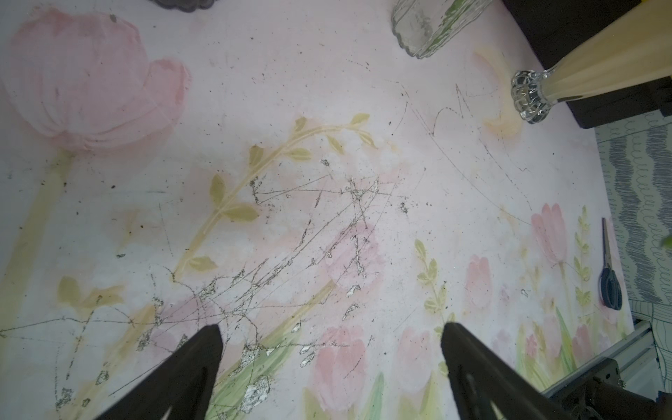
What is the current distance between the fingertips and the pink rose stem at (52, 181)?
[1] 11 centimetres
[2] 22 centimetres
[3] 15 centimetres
[2] 22 centimetres
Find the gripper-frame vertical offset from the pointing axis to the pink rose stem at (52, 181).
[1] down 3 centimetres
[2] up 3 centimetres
[2] up 3 centimetres
